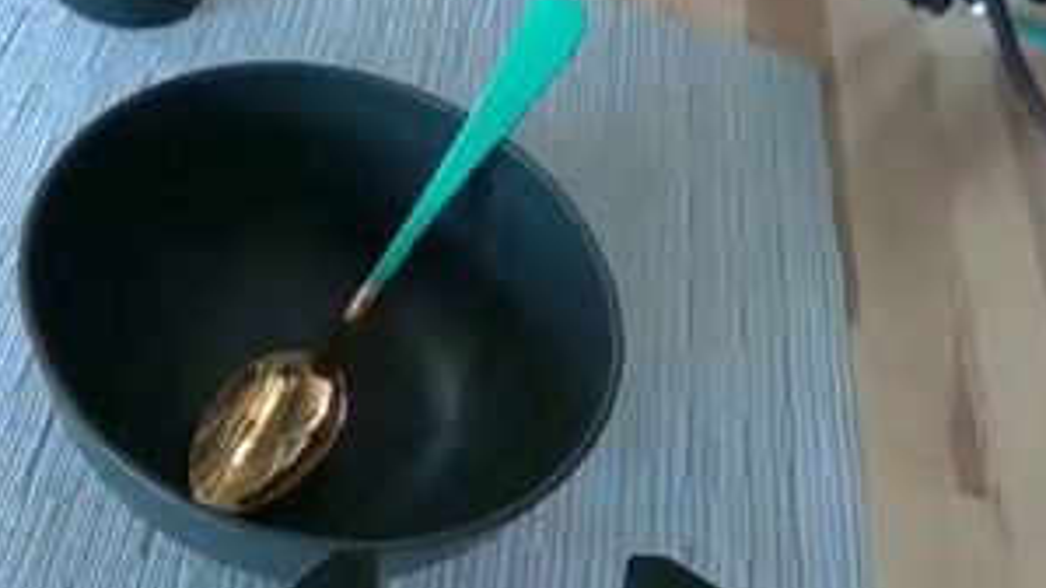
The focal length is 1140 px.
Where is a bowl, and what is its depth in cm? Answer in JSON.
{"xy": [327, 302], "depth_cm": 35.5}
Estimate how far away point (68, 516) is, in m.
0.32
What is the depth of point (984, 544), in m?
0.40
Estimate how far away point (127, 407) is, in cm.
31.9
